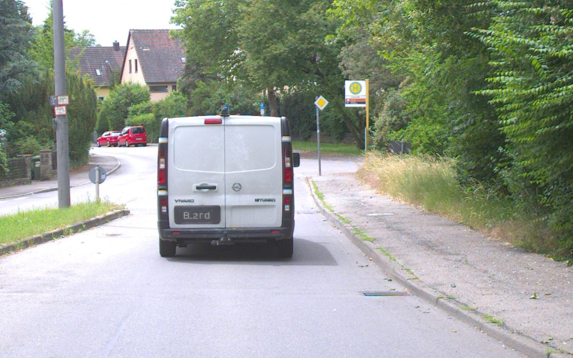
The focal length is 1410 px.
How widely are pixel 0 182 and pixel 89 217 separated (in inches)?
1020

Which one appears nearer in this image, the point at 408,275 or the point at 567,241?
the point at 408,275

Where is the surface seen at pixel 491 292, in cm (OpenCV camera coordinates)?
(206, 114, 1429)

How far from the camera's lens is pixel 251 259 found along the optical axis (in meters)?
19.5

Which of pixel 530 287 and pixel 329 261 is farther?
pixel 329 261

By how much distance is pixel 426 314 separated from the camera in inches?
520

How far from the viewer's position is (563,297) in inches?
531

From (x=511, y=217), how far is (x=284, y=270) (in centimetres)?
512

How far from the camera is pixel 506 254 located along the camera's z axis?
59.3 feet

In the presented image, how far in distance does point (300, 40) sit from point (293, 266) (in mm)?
58873

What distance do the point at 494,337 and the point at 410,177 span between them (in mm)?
23387

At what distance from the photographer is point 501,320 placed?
469 inches

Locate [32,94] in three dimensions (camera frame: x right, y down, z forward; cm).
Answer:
(-1241, -409, 6852)

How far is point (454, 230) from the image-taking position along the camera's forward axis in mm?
23043

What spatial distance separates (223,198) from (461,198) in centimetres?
960

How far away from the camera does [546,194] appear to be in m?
20.1

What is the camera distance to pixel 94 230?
25914 millimetres

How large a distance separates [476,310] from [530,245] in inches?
232

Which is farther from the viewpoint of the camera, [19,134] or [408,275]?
[19,134]

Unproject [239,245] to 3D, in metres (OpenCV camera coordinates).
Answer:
(-0.60, 0.84, 18.05)

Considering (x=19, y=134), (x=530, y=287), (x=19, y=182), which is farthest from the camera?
(x=19, y=134)

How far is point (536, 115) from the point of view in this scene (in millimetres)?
16724

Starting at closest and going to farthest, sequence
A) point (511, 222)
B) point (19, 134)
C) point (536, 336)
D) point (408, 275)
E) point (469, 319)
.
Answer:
point (536, 336), point (469, 319), point (408, 275), point (511, 222), point (19, 134)
